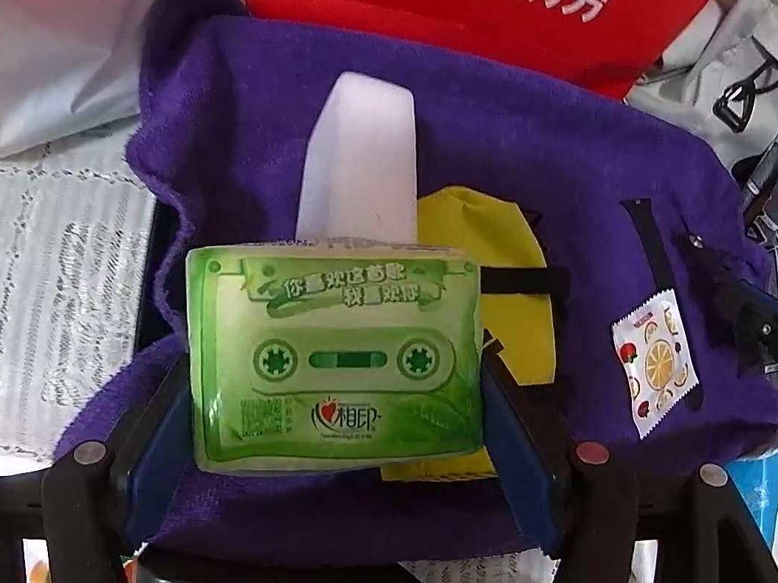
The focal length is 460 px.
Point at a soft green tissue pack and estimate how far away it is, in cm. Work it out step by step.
Pixel: (336, 360)
Edges: (331, 242), (339, 469)
Span in the image = sqrt((339 - 331)**2 + (469 - 242)**2) = 227 px
Real span ~ 5.2 cm
Distance = focal length * real span / span in the image = 460 * 5.2 / 227 = 10.5 cm
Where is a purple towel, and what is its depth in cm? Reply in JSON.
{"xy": [605, 190], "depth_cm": 23.3}
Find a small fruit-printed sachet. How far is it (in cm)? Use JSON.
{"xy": [657, 367], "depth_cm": 19.1}
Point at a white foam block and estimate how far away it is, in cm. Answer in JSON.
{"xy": [362, 161], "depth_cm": 13.9}
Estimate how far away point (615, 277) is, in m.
0.21
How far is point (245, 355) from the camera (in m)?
0.10
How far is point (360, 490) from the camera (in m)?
0.14
